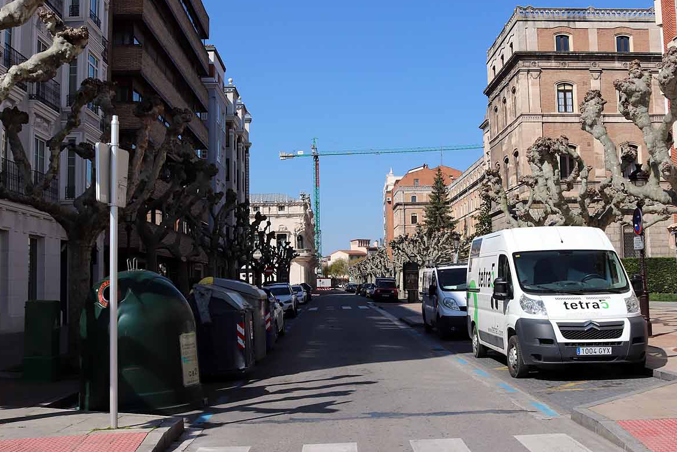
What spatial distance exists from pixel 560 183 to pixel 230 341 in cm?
1694

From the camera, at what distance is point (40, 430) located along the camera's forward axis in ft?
28.6

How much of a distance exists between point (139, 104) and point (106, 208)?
395 centimetres

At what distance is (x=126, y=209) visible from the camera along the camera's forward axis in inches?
676

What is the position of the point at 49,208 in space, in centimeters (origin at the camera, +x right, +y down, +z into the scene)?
(-517, -32, 1418)

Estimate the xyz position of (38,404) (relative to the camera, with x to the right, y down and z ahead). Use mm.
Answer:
(-4066, 2420, 10808)

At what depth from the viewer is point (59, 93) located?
30523mm

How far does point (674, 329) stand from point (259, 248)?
5038 cm

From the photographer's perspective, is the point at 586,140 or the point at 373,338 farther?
the point at 586,140

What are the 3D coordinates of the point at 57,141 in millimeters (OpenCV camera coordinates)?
(-5104, -1534, 14392)

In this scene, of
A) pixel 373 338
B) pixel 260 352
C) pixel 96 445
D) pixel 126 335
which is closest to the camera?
pixel 96 445

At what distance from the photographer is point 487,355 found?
54.9 ft

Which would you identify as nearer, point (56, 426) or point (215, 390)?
point (56, 426)

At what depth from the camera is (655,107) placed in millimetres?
61646

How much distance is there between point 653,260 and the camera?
46.9 m

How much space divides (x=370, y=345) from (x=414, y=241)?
169 ft

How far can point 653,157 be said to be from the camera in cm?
1591

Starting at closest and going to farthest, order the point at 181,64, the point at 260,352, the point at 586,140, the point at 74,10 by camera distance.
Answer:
the point at 260,352 < the point at 74,10 < the point at 181,64 < the point at 586,140

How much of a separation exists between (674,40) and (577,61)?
29196 mm

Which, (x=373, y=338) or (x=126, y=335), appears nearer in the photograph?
(x=126, y=335)

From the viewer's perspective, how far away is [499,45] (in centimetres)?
6602

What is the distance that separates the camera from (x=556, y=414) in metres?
9.82

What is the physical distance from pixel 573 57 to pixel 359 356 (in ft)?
156
